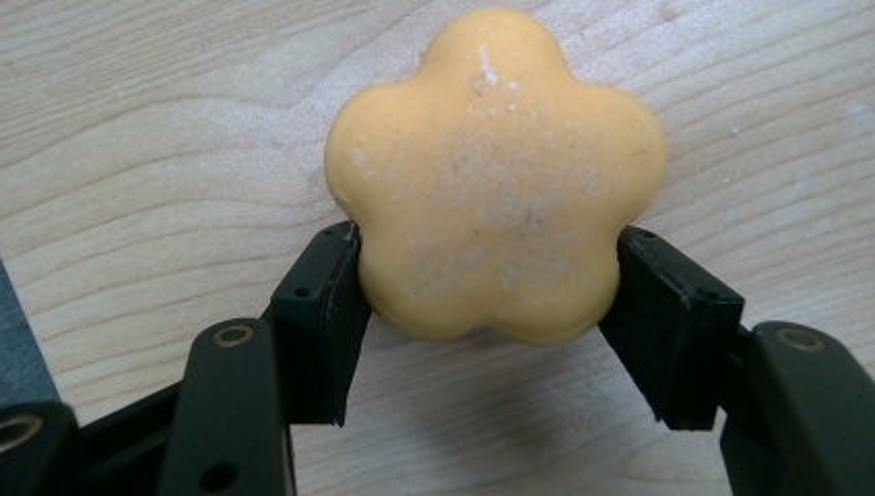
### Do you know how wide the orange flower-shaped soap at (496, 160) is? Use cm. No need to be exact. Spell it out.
six centimetres

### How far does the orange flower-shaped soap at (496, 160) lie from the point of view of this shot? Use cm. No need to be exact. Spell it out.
eight centimetres

